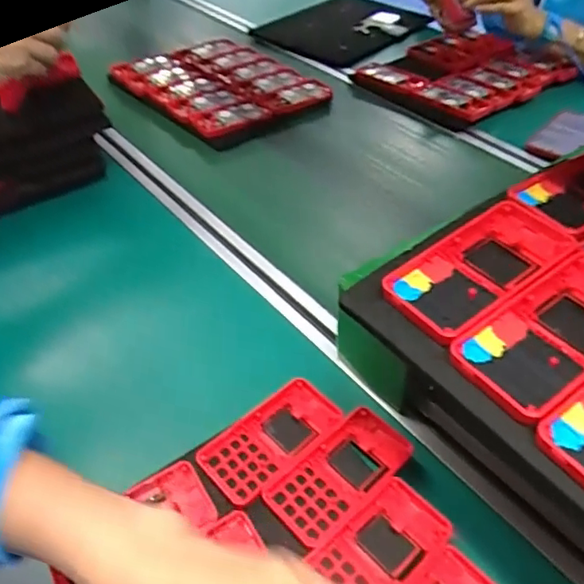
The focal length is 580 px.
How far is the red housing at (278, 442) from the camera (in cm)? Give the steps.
Edges: (214, 485), (320, 393)
Actual size ≈ 12.0 cm
Size in pixels = √((320 - 214)² + (485 - 393)²) = 140 px
Distance from the camera = focal length · actual size / size in pixels = 580 · 12.0 / 140 = 49.7 cm
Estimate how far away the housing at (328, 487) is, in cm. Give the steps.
Edges: (287, 528), (394, 429)
Actual size ≈ 11.9 cm
Size in pixels = √((394 - 287)² + (528 - 429)²) = 146 px
Distance from the camera = focal length · actual size / size in pixels = 580 · 11.9 / 146 = 47.3 cm
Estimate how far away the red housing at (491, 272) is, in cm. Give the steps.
Edges: (406, 317), (540, 218)
Actual size ≈ 10.9 cm
Size in pixels = √((540 - 406)² + (317 - 218)²) = 167 px
Distance from the camera = focal length · actual size / size in pixels = 580 · 10.9 / 167 = 37.9 cm
